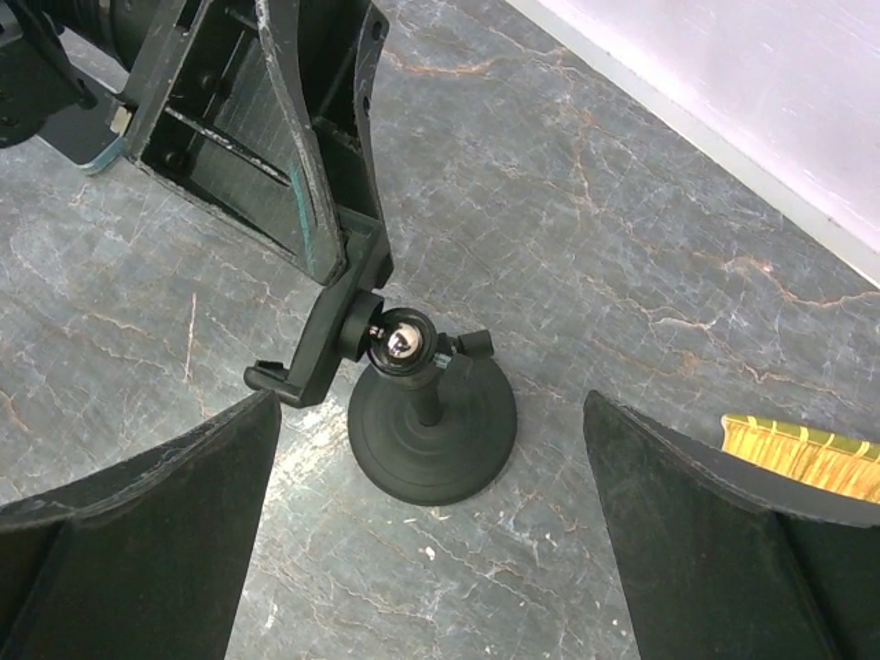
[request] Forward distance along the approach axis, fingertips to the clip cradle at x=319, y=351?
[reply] roughly 0.037 m
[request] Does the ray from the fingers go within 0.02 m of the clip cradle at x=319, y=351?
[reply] no
